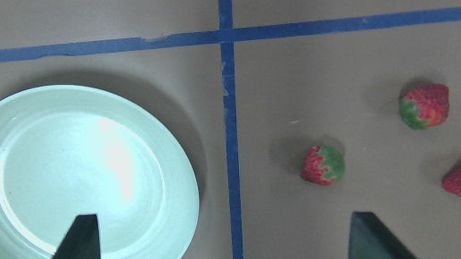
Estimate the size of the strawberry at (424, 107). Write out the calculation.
Real size ~ 3.1 cm
Opposite edges: (424, 86), (424, 129)
Size in pixels = 129 - 86 = 43 px
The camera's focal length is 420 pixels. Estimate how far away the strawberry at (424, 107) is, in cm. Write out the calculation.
Distance = focal length * real size / size in pixels = 420 * 3.1 / 43 = 30.3 cm
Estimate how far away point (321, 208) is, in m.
0.359
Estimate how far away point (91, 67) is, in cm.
31.8
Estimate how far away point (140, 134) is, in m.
0.327
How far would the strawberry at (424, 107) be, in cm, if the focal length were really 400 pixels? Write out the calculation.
Distance = focal length * real size / size in pixels = 400 * 3.1 / 43 = 28.8 cm
